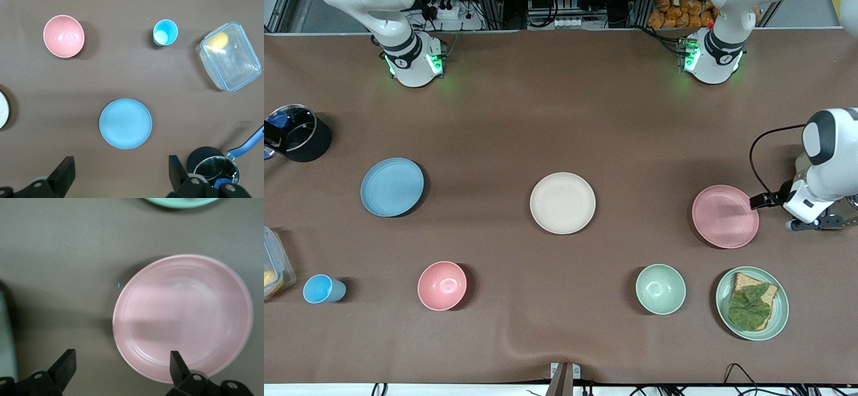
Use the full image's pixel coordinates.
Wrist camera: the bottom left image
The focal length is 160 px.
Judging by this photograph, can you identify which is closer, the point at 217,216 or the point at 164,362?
the point at 217,216

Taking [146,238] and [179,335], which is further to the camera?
[179,335]

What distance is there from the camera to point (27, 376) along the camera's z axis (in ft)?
0.928

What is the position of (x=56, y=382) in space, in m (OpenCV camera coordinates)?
(-0.055, 0.060, 0.114)

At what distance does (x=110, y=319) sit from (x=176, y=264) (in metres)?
0.134

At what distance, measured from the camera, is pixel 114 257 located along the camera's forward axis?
0.235m

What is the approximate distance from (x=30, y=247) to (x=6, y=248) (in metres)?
0.035

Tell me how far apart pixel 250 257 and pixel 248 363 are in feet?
0.608

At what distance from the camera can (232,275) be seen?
0.790ft

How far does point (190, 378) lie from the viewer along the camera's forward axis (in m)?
0.104

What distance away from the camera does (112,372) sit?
28.4 centimetres

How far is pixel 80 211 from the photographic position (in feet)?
0.717

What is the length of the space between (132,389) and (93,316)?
6.10 inches

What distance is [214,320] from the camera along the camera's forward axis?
26.1 cm

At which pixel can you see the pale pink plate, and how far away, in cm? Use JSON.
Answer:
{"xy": [183, 318], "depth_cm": 25.9}

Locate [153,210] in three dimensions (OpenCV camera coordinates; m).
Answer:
(0.028, -0.122, 0.219)

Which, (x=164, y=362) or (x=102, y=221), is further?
(x=164, y=362)

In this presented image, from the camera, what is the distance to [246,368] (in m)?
0.285
